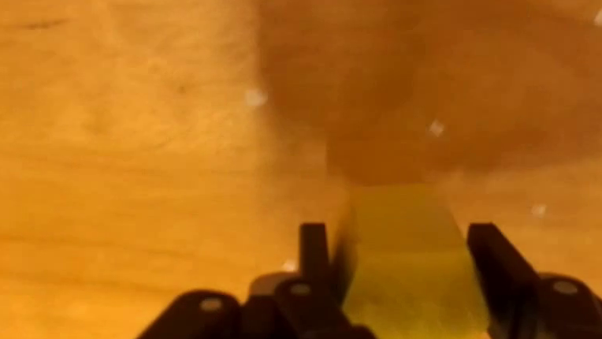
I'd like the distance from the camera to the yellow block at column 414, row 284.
about 13.6 cm
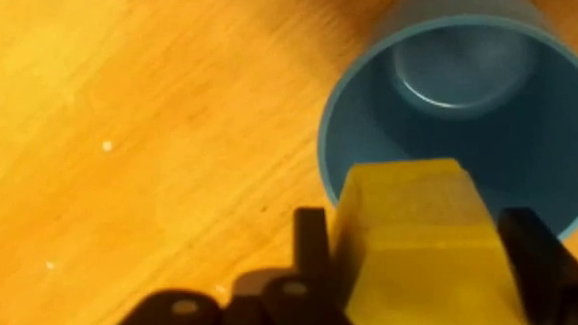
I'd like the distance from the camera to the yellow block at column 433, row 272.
about 13.4 cm
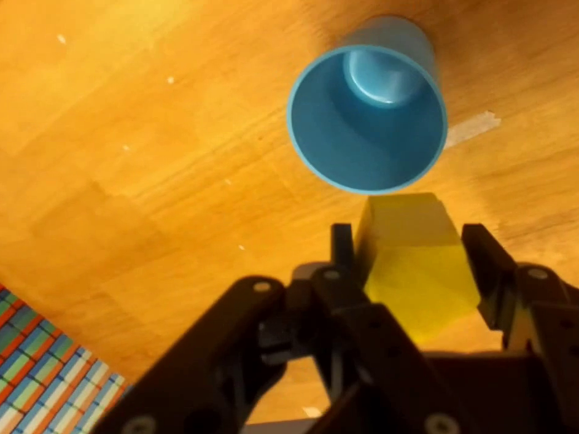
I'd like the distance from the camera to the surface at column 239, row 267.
about 43.2 cm
